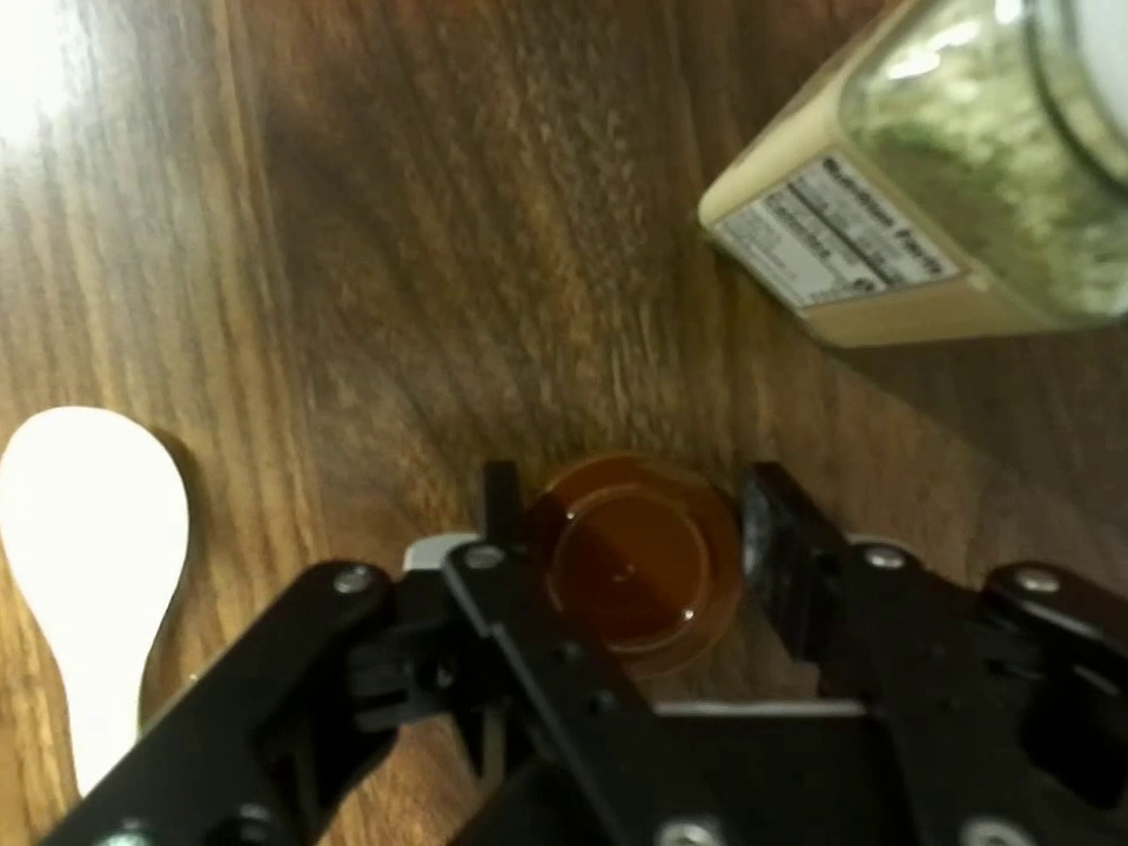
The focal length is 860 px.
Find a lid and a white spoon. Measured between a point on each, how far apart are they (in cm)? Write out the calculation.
Lid: pixel (630, 518), depth: about 16.2 cm
White spoon: pixel (92, 501), depth: about 17.0 cm
Difference across the image: about 10.5 cm
Depth difference = 17.0 - 16.2 = 0.8 cm
Total distance = sqrt(difference across the image^2 + depth difference^2) = sqrt(10.5^2 + 0.8^2) = 10.5 cm
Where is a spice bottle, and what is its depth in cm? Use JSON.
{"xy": [968, 195], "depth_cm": 9.6}
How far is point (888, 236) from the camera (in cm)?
11.4
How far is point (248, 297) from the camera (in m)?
0.176
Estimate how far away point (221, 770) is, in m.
0.085
